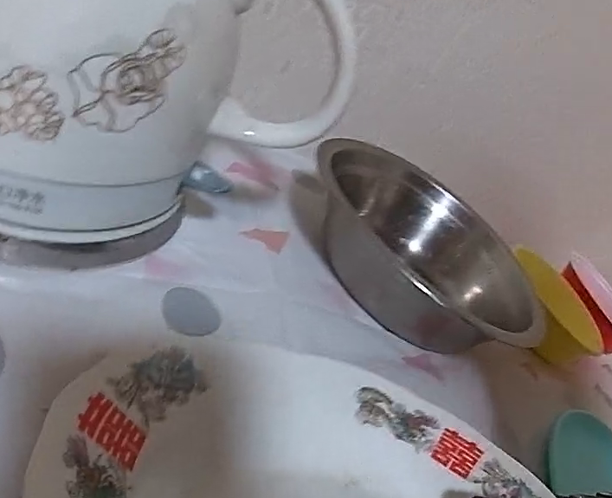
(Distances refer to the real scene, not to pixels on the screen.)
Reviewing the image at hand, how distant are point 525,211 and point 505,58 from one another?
0.187 meters

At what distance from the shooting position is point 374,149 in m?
0.360

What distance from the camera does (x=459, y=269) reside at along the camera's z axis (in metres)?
0.377

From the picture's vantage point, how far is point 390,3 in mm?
361

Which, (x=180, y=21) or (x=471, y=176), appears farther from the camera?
(x=471, y=176)

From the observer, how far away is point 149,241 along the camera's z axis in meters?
0.248

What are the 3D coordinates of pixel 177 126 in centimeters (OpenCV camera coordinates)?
(-4.8, -5.0, 20.4)

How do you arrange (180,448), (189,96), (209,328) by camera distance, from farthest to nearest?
(209,328) → (189,96) → (180,448)

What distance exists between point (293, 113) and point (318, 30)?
0.231 feet

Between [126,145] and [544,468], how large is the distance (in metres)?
0.294

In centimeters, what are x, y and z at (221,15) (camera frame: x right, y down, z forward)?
(-2.6, -9.3, 19.4)

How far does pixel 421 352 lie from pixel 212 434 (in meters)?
0.167

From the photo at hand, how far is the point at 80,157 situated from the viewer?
0.601ft

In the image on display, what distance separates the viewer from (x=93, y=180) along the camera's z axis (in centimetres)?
19.3

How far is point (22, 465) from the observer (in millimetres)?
135

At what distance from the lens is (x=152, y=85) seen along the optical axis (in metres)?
0.182

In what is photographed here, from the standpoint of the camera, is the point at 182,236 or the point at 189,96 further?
the point at 182,236

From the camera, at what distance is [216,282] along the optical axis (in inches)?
9.81

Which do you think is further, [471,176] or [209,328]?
[471,176]

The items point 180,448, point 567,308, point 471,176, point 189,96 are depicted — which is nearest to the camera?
point 180,448

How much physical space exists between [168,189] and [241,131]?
4.2 centimetres

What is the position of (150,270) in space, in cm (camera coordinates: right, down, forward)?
(-7.0, 0.9, 23.3)
